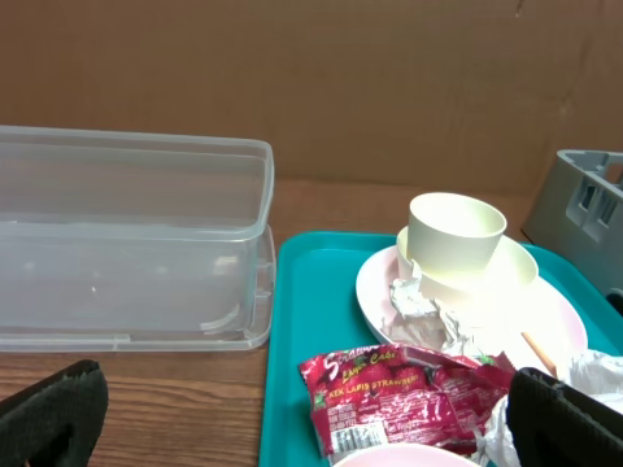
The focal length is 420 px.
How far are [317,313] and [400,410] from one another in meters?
0.12

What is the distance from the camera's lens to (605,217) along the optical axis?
1.333 ft

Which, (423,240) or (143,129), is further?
(143,129)

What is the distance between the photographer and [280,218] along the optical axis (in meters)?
0.51

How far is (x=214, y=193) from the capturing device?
16.45 inches

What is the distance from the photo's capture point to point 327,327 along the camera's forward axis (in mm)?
346

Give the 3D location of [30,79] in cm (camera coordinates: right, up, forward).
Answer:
(-37.3, 20.4, 55.2)

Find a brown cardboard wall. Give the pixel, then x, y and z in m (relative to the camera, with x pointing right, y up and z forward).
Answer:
[412, 78], at (0.129, 0.199, 0.541)

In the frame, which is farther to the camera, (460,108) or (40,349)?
(460,108)

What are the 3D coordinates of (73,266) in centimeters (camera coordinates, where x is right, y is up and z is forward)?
(-16.1, -2.2, 28.2)

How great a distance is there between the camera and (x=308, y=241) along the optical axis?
0.44 metres

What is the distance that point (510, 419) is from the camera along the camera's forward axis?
9.5cm

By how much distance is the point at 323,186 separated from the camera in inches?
23.54

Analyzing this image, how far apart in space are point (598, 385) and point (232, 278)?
235mm

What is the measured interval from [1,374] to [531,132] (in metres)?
0.63

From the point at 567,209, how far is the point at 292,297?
1.032 ft

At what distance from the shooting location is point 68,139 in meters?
0.40

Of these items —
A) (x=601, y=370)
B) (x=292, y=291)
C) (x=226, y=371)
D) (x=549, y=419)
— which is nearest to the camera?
(x=549, y=419)
